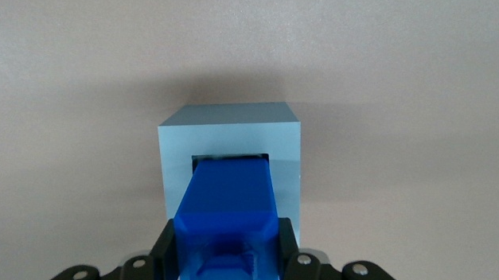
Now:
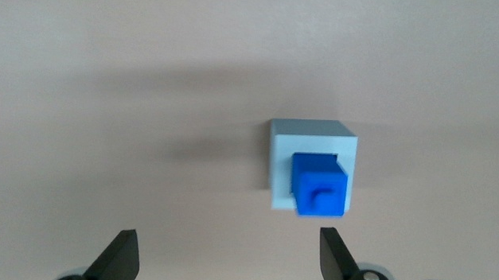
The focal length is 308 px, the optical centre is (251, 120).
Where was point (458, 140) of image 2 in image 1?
[472, 121]
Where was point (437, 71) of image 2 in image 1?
[434, 15]
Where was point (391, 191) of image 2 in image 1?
[377, 204]
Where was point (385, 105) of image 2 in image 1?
[357, 73]
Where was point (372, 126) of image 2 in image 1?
[340, 108]
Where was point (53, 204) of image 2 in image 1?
out of view
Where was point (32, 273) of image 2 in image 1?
out of view
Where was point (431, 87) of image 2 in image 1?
[427, 41]
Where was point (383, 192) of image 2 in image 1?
[364, 207]
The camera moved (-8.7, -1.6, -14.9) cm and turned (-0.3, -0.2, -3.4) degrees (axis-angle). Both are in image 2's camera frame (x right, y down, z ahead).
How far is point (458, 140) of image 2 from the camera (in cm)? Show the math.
In image 1: (472, 121)
Lens distortion: small
Corrected for the turn = (472, 121) rotated by (0.3, 0.2, 3.4) degrees = (473, 133)
Shift in x = 473 − 458 = 15 px
Pixels from centre = 473 − 251 = 222 px
Depth = (focal length × move right − pixels from centre × move ahead) ÷ shift = (308 × (-8.7) − 222 × (-14.9)) ÷ 15 = (-2679.6 − (-3307.8)) ÷ 15 = 628.2 ÷ 15 = 41.9 cm
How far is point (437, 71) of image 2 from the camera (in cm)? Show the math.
In image 1: (434, 15)
Lens distortion: small
Corrected for the turn = (434, 15) rotated by (0.3, 0.2, 3.4) degrees = (442, 24)
Shift in y = 24 − 71 = -47 px
Pixels from centre = 24 − 120 = -96 px
Depth = (focal length × move down − pixels from centre × move ahead) ÷ shift = (308 × (-1.6) − (-96) × (-14.9)) ÷ (-47) = (-492.8 − 1430.4) ÷ (-47) = -1923.2 ÷ (-47) = 40.9 cm
